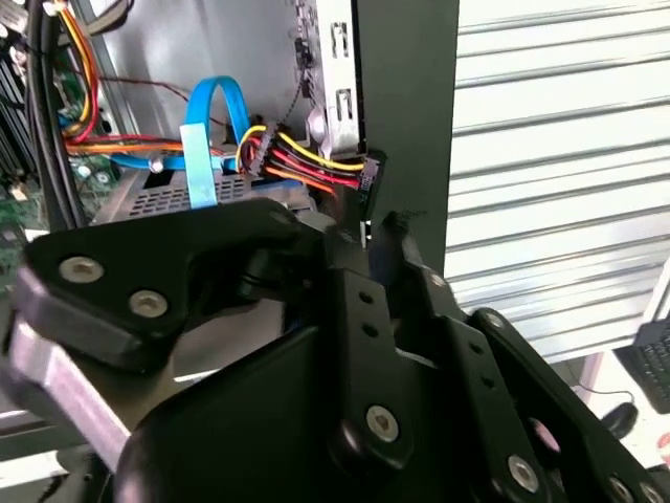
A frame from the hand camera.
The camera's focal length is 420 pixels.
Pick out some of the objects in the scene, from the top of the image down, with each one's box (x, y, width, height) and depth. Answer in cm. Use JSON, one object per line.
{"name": "white roller shutter", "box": [445, 0, 225, 362], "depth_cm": 42.6}
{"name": "black cable", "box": [26, 0, 49, 228], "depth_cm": 21.8}
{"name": "black cable", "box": [41, 16, 46, 211], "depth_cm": 19.4}
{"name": "black cable", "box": [24, 88, 44, 144], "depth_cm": 23.6}
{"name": "multicolored power cable", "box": [236, 126, 127, 68], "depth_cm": 16.9}
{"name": "black cable", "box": [240, 141, 12, 31], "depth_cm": 20.4}
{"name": "green circuit board", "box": [0, 156, 117, 138], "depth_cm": 30.0}
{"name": "black keyboard", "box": [615, 330, 55, 84], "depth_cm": 68.9}

